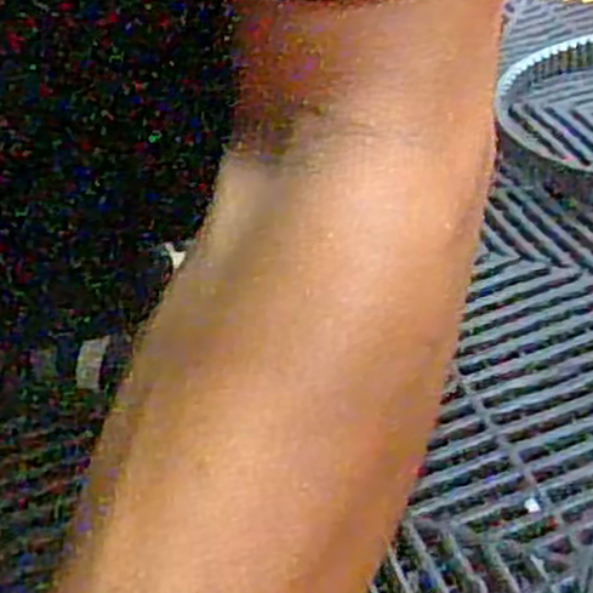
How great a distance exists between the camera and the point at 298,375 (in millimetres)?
206

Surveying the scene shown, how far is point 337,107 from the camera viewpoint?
21.9 cm

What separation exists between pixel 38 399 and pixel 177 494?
4.10 inches

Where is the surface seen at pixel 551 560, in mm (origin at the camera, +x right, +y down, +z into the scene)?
(109, 113, 407)

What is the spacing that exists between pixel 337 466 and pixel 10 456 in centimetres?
13.0

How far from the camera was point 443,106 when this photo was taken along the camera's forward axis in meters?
0.215

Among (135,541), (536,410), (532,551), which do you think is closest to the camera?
(135,541)

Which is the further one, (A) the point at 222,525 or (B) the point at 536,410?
(B) the point at 536,410

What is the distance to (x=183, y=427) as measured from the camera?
207 mm

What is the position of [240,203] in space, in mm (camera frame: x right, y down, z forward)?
(-13, -22, 231)

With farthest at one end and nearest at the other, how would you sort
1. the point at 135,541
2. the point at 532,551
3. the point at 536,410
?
the point at 536,410 > the point at 532,551 > the point at 135,541

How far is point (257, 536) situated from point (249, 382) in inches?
1.24

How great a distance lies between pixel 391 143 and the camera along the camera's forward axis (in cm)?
21.4

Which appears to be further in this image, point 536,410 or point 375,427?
point 536,410

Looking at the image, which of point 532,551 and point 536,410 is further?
point 536,410

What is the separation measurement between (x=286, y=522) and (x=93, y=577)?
3.9cm

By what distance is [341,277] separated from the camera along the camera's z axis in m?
0.212

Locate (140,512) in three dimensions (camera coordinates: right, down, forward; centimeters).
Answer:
(-3.1, 4.3, 20.2)

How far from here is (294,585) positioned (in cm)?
20.1

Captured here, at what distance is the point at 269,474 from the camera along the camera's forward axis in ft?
0.665

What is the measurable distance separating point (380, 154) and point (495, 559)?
25.5 cm

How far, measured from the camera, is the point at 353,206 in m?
0.215

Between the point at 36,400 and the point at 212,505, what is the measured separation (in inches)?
4.29
